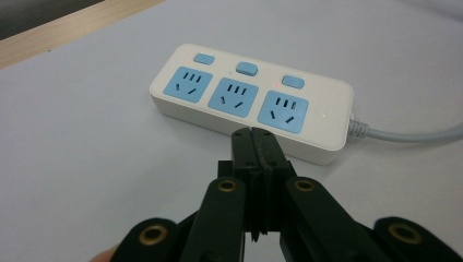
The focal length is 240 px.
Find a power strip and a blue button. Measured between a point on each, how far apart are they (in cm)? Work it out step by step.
Power strip: at (225, 91), depth ≈ 20.1 cm
Blue button: at (246, 68), depth ≈ 21.1 cm
Offset across the image ≈ 2.9 cm
Depth offset = 21.1 - 20.1 = 1.0 cm
Straight-line distance = sqrt(offset across the image^2 + depth offset^2) = sqrt(2.9^2 + 1.0^2) = 3.1 cm
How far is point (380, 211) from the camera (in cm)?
17.7
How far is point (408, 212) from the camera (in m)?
0.176
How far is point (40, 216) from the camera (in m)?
0.183
